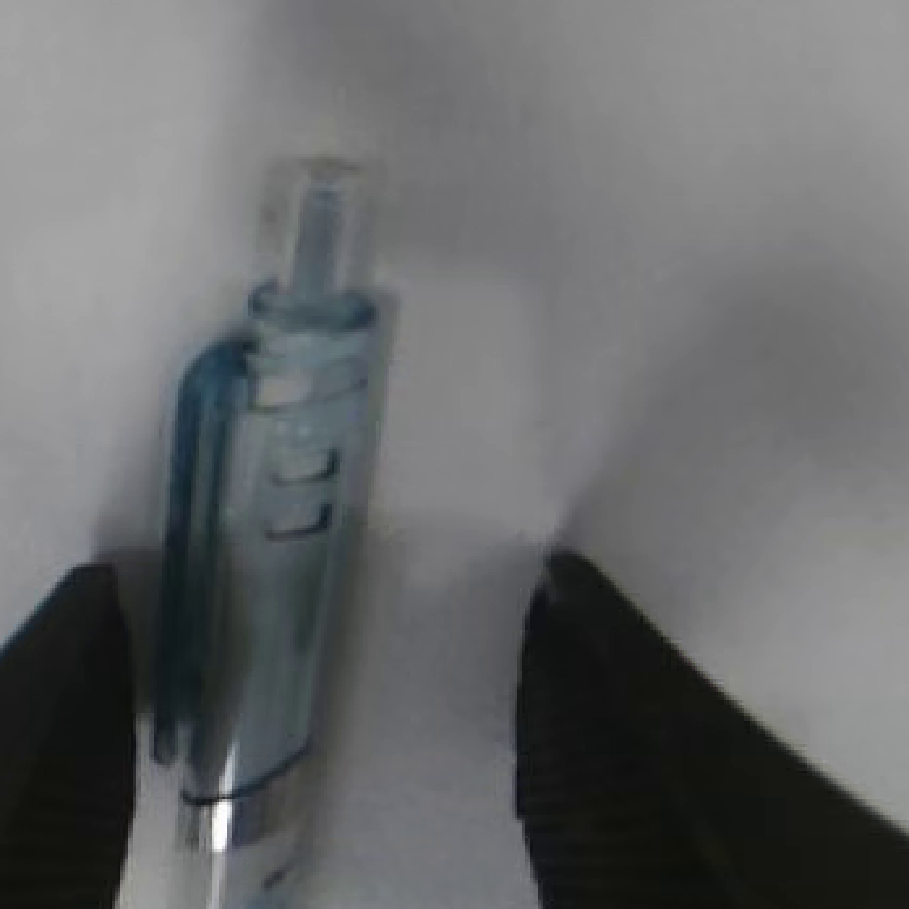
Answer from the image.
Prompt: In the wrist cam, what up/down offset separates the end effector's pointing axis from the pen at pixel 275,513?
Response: up by 1.6 cm

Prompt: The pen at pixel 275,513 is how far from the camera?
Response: 10.5 cm

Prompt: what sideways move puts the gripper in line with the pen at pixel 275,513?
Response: left by 0.4 cm

